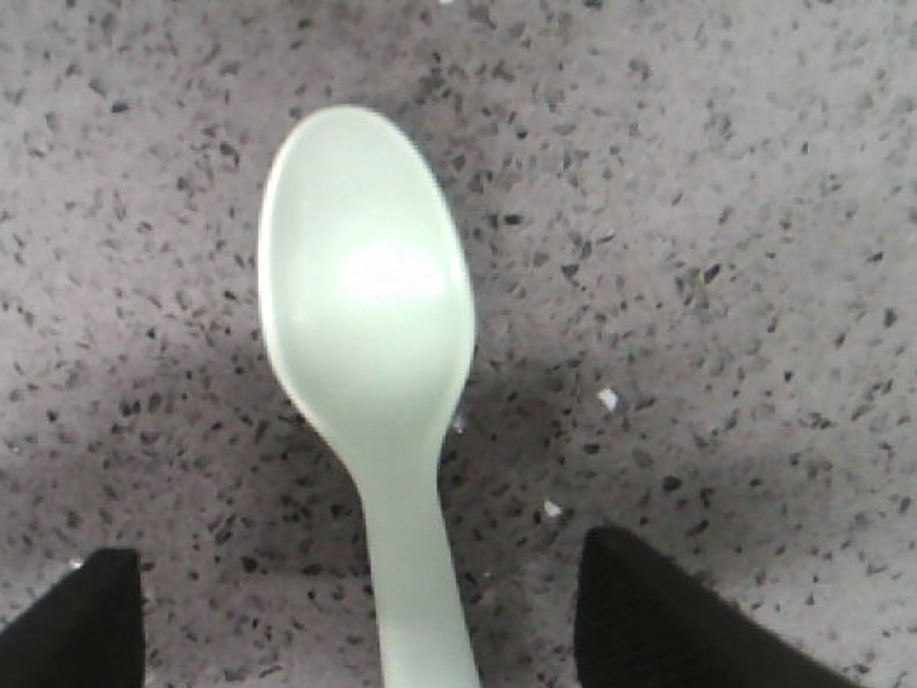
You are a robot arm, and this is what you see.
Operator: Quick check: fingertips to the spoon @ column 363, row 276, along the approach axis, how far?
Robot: 3.3cm
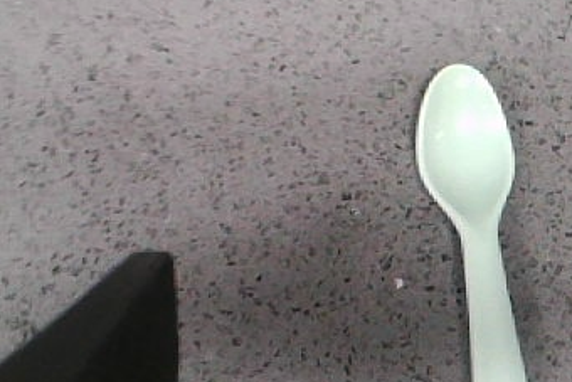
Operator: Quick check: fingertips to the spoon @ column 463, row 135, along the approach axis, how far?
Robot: 15.6cm
